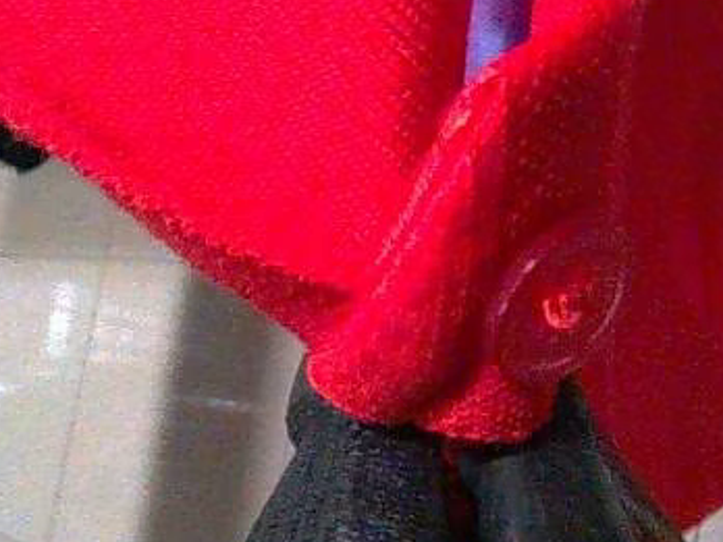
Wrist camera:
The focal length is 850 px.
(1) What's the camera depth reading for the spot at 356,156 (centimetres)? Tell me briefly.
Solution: Maybe 6.7 cm.
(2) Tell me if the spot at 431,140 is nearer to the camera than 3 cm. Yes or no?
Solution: no
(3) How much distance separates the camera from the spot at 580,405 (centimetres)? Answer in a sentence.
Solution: It's roughly 7.1 cm from the lens.
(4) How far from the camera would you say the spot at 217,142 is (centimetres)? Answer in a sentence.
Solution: The depth is 7.1 cm.
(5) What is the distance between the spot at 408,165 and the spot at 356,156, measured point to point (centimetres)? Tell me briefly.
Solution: Roughly 0.4 cm in a straight line.
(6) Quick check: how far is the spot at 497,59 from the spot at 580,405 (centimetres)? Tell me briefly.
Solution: approx 3.0 cm
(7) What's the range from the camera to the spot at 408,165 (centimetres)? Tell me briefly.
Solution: Around 6.5 cm.
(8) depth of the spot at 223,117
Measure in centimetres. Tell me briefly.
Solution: 7.1 cm.
